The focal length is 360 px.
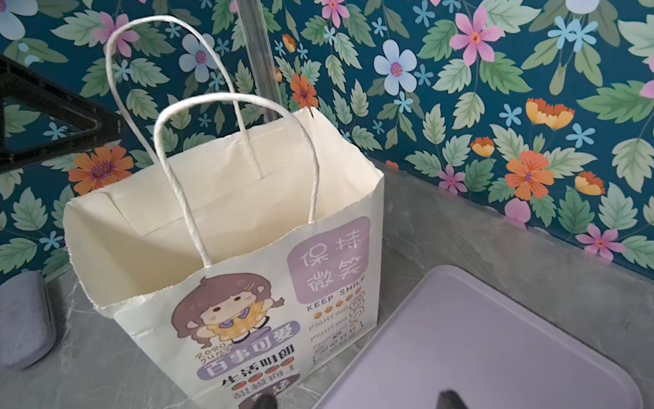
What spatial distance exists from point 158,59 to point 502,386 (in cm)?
72.9

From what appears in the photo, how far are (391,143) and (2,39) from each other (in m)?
0.612

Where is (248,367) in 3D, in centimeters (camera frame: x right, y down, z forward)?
(-7.4, 14.5, 35.1)

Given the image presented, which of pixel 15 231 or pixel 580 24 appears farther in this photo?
pixel 15 231

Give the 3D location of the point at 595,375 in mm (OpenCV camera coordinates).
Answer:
(313, 186, 406)

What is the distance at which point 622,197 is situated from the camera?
470mm

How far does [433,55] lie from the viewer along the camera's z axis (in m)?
0.557

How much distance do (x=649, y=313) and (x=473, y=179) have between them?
0.294m

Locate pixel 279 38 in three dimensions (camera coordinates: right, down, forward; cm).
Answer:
(-9.6, -32.6, 77.0)

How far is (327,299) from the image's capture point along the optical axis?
353 millimetres

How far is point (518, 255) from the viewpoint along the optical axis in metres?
0.538

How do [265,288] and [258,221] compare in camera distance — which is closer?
[265,288]

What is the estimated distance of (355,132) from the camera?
2.502 feet

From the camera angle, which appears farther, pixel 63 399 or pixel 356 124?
pixel 356 124

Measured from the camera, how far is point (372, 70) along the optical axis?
2.141ft

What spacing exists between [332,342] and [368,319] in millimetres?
54

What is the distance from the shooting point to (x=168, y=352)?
0.918 feet

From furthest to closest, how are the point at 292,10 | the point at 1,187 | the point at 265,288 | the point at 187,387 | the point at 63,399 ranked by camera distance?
the point at 292,10 → the point at 1,187 → the point at 63,399 → the point at 187,387 → the point at 265,288

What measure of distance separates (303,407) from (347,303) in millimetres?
142

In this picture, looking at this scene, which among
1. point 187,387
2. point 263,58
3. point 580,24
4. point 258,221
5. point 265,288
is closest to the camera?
point 265,288

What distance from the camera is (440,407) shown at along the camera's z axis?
0.096 metres

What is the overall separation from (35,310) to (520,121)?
73.7 centimetres

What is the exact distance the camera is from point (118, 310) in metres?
0.234
